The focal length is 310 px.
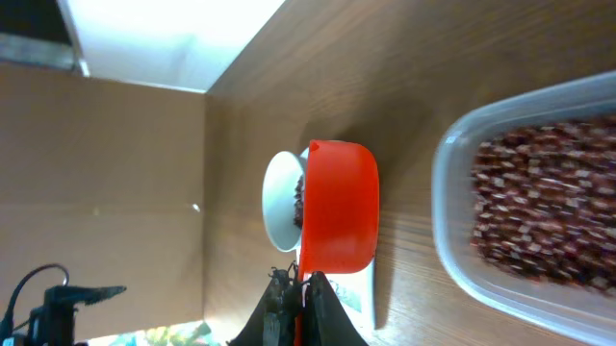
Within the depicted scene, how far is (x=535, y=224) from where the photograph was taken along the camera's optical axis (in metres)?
0.181

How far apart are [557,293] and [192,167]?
108.1 cm

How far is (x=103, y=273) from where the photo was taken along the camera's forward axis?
96.8 cm

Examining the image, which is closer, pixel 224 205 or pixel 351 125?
pixel 351 125

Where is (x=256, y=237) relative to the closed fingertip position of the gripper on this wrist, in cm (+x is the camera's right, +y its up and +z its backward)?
(-10.5, -10.7, -58.1)

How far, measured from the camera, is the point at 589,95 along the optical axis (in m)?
0.145

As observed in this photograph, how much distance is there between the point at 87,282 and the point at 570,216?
116.6 centimetres

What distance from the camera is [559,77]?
21.0 cm

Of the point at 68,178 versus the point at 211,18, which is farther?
the point at 68,178

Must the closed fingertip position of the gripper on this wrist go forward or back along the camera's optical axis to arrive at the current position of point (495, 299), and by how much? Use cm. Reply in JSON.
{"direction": "forward", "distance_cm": 7.9}

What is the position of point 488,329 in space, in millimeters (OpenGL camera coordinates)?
(145, -125, -246)

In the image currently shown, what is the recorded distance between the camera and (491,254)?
19.6cm

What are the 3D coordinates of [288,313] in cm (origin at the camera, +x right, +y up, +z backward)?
(-0.4, -3.1, -6.7)

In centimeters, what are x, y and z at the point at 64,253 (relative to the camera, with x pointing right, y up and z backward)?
(-71.8, -24.2, -92.4)

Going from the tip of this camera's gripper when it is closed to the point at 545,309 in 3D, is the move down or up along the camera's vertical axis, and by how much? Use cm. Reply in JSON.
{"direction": "down", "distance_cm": 3.6}

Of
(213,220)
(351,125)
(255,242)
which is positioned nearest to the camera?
(351,125)

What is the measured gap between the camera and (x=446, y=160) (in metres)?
0.202

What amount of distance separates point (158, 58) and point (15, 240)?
0.655 metres

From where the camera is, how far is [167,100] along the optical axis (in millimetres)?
1081

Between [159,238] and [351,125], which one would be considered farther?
[159,238]

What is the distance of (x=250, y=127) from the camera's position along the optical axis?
0.726 m

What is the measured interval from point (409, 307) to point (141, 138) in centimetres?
100.4

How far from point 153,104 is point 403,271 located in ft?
3.343

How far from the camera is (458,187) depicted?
20.5 centimetres

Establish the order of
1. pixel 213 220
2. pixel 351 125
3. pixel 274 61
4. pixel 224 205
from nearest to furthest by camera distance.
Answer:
pixel 351 125 → pixel 274 61 → pixel 224 205 → pixel 213 220

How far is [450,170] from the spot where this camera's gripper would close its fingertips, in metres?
0.149

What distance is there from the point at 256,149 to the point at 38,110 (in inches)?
28.64
